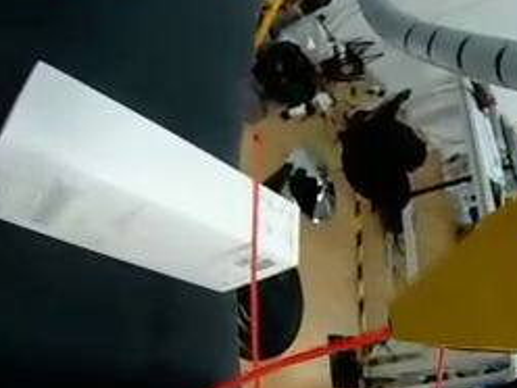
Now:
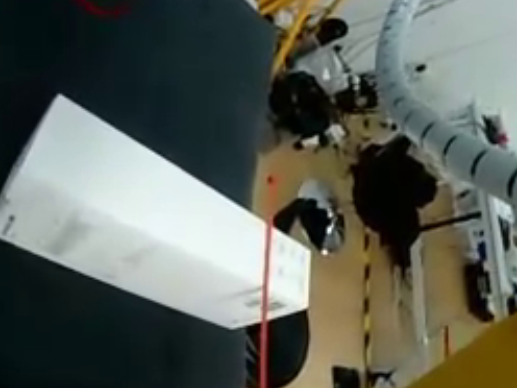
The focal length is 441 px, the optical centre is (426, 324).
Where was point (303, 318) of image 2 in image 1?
[295, 281]
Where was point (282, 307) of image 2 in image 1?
[272, 265]
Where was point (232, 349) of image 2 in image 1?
[224, 314]
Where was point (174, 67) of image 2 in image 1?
[156, 36]
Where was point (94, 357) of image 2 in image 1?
[84, 327]
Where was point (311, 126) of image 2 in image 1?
[298, 95]
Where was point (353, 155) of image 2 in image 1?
[340, 122]
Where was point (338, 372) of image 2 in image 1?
[334, 340]
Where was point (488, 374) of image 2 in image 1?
[491, 267]
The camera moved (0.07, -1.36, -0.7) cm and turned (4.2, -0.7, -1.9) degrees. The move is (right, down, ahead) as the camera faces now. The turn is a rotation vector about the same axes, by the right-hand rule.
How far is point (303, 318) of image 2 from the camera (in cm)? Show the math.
Same point in image 1: (295, 281)
Lens distortion: small
With the camera's turn undone = (295, 281) rotated by (-4.2, 0.7, 1.9) degrees = (302, 309)
Disparity in y = 309 - 318 = -9 px, too small to triangulate
Estimated depth: about 109.5 cm
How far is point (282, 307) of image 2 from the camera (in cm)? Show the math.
Same point in image 1: (272, 265)
Lens distortion: too large to triangulate
Estimated depth: about 38.7 cm
